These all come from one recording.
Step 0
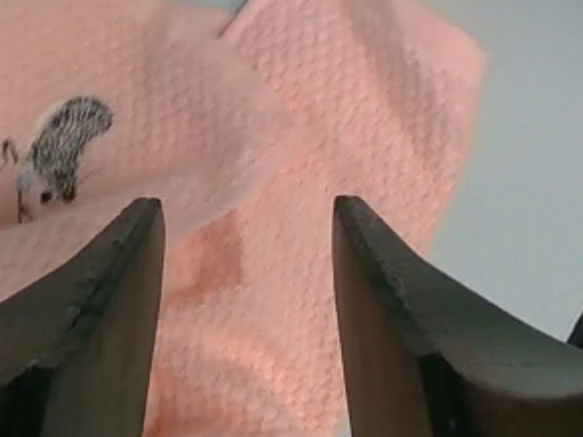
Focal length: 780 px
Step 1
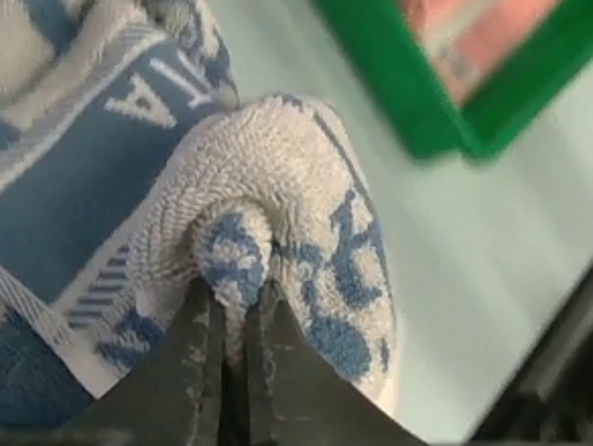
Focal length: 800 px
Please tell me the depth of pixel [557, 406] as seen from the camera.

59.3 cm

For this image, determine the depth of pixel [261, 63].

50.7 cm

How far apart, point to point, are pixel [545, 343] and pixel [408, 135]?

20.1 cm

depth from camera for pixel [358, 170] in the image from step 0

26.9 cm

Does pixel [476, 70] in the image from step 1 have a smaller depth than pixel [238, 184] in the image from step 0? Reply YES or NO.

NO

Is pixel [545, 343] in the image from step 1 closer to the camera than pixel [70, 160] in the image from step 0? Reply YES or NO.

NO

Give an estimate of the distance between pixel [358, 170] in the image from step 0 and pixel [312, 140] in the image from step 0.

1.9 cm

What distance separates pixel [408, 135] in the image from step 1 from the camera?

55.8 cm

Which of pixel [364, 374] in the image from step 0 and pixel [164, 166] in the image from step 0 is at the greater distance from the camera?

pixel [164, 166] in the image from step 0

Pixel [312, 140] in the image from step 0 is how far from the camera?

26.5 cm

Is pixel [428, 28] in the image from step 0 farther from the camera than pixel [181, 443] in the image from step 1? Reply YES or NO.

YES

